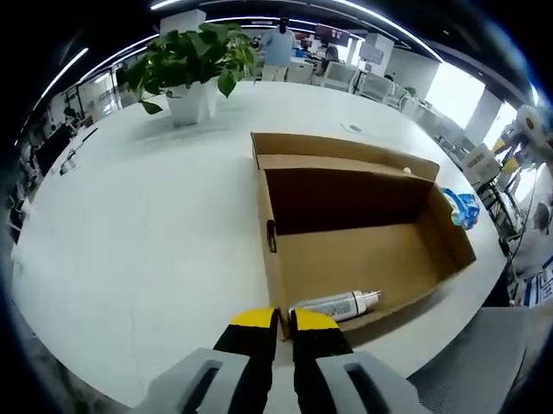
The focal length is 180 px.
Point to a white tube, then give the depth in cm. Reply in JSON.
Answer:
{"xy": [332, 305], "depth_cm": 16.5}

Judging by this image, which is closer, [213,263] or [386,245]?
[213,263]

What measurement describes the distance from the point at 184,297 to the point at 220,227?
105 millimetres

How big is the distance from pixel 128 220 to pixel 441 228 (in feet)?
1.714

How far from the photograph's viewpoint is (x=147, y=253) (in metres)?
0.197

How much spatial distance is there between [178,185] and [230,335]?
27.7cm

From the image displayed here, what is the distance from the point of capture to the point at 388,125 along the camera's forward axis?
1.969 feet

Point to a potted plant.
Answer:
[194, 61]

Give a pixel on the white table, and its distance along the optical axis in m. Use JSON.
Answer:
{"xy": [130, 234], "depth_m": 0.206}

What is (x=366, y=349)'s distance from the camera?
16.5 cm

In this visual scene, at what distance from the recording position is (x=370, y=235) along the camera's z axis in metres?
0.255

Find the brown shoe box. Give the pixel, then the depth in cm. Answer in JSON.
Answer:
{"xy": [363, 259], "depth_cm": 23.2}

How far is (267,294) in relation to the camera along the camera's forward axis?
0.194 meters

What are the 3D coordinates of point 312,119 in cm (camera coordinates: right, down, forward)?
(8.2, -31.5, 47.3)

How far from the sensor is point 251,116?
442 mm

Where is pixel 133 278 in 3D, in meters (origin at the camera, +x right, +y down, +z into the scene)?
(-0.203, 0.071, 0.173)

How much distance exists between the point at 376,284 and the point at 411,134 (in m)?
0.798

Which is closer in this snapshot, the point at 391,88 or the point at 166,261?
the point at 166,261

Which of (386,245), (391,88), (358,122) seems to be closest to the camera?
(386,245)

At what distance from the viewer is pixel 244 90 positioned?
0.600 m

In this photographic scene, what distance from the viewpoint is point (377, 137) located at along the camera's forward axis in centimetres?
48.2
